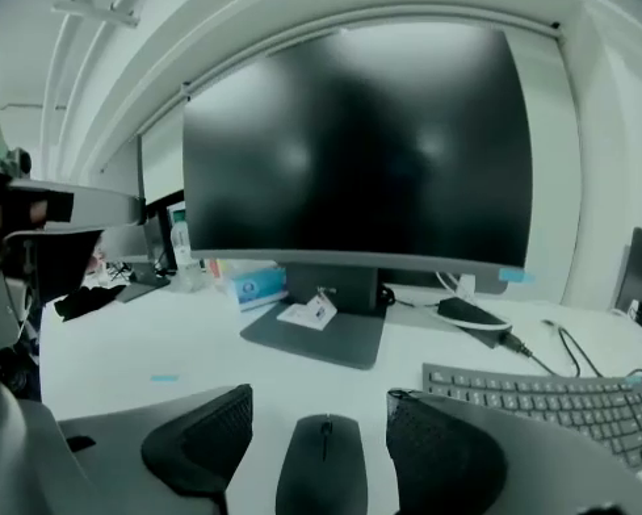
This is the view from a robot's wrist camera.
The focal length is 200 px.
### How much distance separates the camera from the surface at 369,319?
30.3 centimeters, roughly.

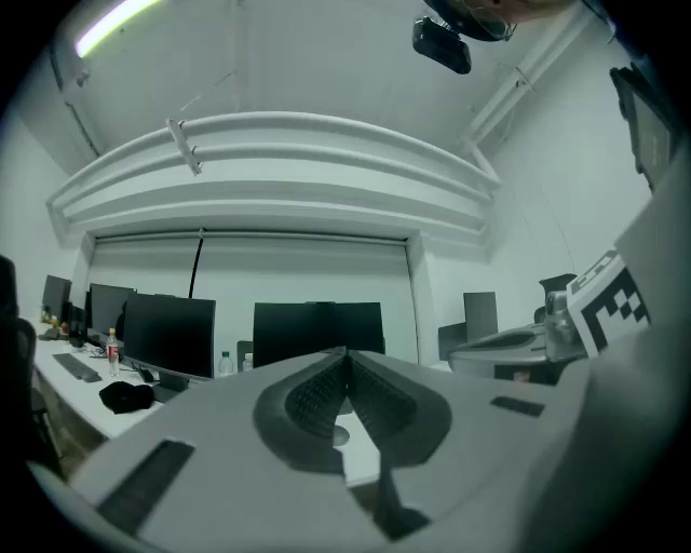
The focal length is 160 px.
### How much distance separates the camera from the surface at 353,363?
9.7 centimeters, roughly.

